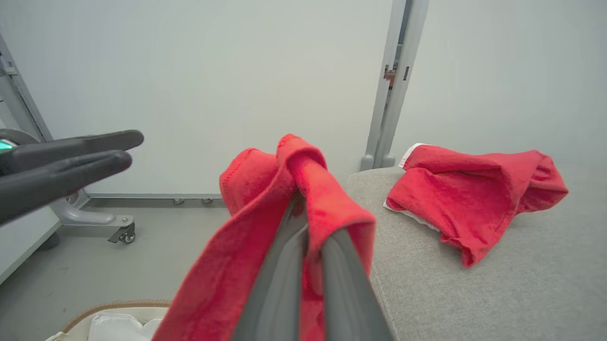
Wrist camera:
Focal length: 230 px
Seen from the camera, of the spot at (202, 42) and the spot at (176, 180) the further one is the spot at (176, 180).
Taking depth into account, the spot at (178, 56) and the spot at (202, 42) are 71mm apart.
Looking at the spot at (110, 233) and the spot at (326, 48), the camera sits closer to the spot at (326, 48).
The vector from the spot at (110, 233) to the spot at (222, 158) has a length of 427mm.
